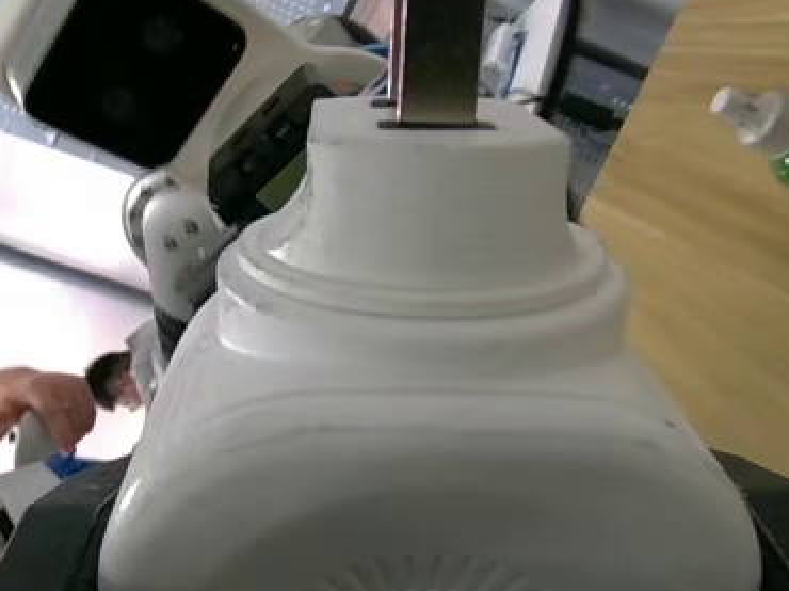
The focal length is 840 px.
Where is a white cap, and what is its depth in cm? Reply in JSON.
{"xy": [773, 122], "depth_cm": 39.8}
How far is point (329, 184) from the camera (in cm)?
6.8
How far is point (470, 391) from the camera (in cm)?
6.4
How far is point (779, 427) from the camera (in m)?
0.425
